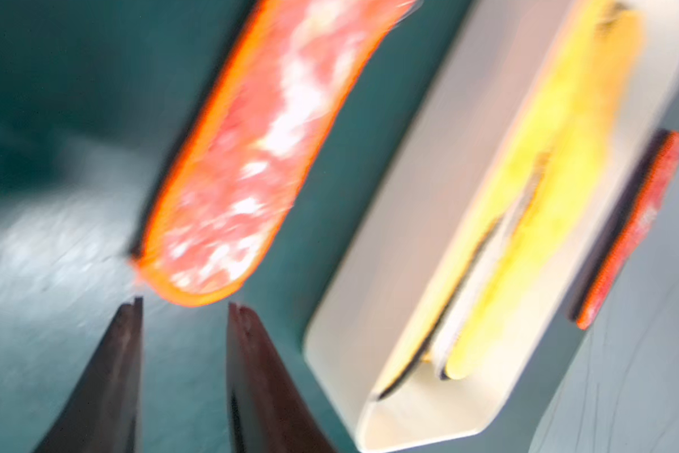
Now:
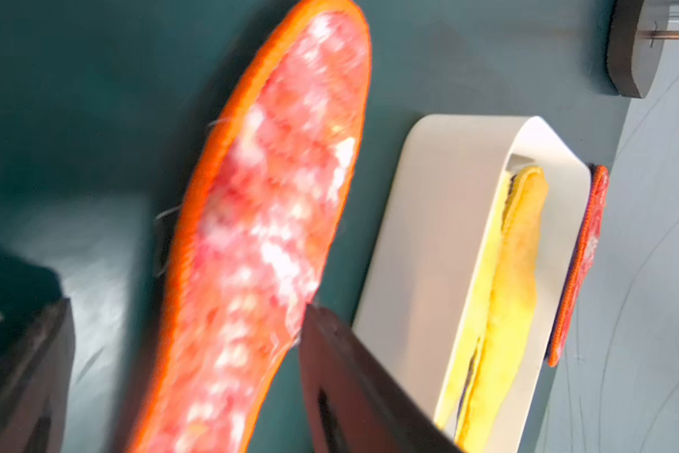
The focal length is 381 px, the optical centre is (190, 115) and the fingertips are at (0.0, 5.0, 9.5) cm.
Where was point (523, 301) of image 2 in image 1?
[593, 153]
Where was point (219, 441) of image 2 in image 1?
[327, 59]
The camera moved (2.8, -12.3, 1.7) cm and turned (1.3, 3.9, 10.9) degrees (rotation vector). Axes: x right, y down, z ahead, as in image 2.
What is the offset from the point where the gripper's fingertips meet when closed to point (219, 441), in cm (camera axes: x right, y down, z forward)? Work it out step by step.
In image 1: (327, 59)
Lens distortion: small
Corrected for the turn = (327, 59) rotated by (-1.3, -3.9, -10.9) degrees = (286, 47)
Disparity in y = 47 - 441 = -394 px
Pixels from centre = 47 - 115 = -68 px
Depth = (focal length * move down - pixels from centre * move ahead) / disparity = (381 * (-12.3) - (-68) * 1.7) / (-394) = (-4686.3 - (-115.6)) / (-394) = -4570.7 / (-394) = 11.6 cm
Right of the camera: about 0.9 cm
Down from the camera: about 9.3 cm
From the fingertips = (right, down, depth) - fingertips = (0.9, 9.3, 11.6) - (0.0, 5.0, 9.5) = (0.9, 4.3, 2.1) cm
Between the fingers? no
